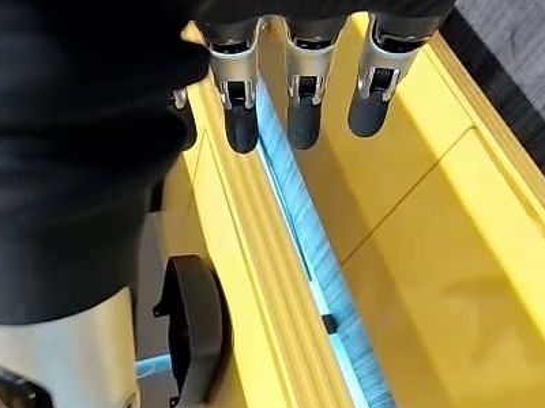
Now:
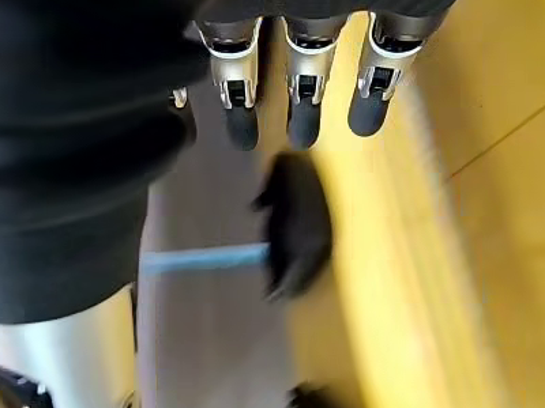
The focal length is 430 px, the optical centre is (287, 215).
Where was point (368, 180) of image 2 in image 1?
[245, 275]
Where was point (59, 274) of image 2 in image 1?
on the gripper
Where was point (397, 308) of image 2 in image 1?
[280, 395]
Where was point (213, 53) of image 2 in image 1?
on the gripper
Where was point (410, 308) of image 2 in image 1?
[289, 393]
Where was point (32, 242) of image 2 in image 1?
on the gripper
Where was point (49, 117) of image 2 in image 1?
on the gripper
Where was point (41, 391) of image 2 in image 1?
on the gripper
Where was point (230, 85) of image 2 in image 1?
on the gripper
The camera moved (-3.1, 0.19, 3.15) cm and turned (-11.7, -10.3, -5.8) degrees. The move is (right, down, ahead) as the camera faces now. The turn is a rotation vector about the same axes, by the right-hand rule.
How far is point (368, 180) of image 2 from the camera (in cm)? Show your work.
Same point in image 1: (245, 275)
Lens distortion: small
Corrected for the turn = (245, 275) rotated by (11.7, 10.3, 5.8) degrees = (321, 186)
Parallax in x = 321 - 368 = -47 px
Pixels from centre = 321 - 287 = 34 px
Depth = (focal length · move right - pixels from centre · move ahead) / parallax = (430 · (-3.1) - 34 · 3.15) / (-47) = (-1333 - 107.1) / (-47) = -1440.1 / (-47) = 30.6 cm
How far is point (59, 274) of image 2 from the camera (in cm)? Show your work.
Same point in image 1: it moves with the camera, so can't triangulate
Depth by eye ≈ 6.2 cm
